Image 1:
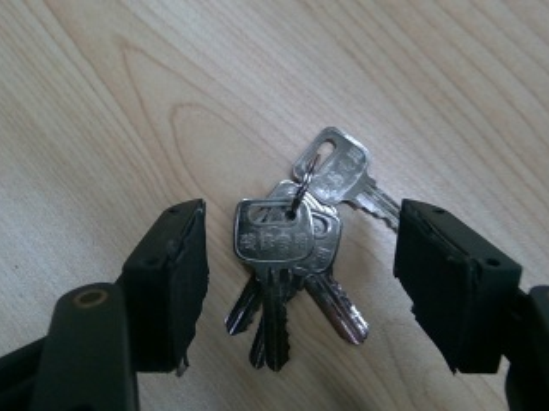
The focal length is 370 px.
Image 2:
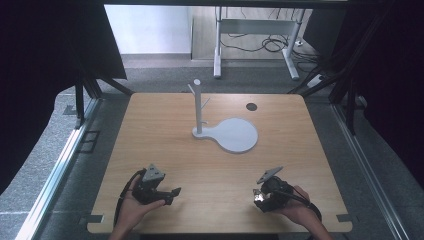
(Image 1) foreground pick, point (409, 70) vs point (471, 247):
point (471, 247)
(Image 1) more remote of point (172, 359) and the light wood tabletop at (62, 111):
the light wood tabletop at (62, 111)
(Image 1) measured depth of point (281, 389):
11.9 cm
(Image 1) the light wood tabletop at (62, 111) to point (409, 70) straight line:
11.9 cm
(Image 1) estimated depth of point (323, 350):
12.0 cm
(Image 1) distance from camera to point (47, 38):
12.7 cm
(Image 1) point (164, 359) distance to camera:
7.0 cm
